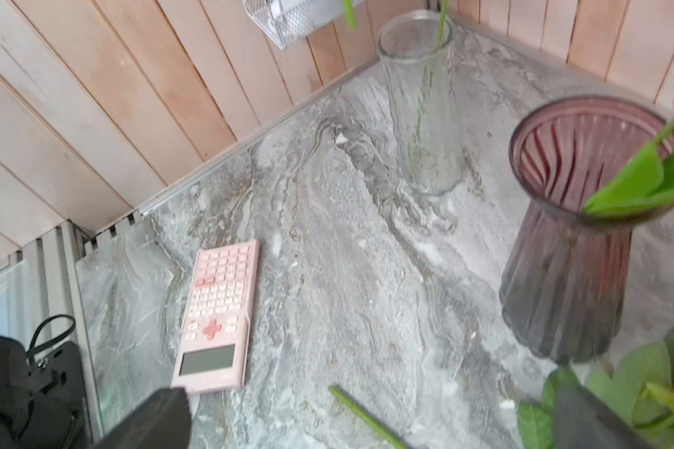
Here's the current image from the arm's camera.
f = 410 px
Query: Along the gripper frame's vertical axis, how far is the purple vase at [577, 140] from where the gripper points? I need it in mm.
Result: Shift 21 mm down.
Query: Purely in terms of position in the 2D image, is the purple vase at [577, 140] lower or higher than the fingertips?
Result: In the 2D image, the purple vase at [577, 140] appears higher than the fingertips.
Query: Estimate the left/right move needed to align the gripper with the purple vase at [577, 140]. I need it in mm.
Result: About 138 mm to the right, I think.
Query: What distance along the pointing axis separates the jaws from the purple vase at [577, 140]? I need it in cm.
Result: 20.3 cm ahead.
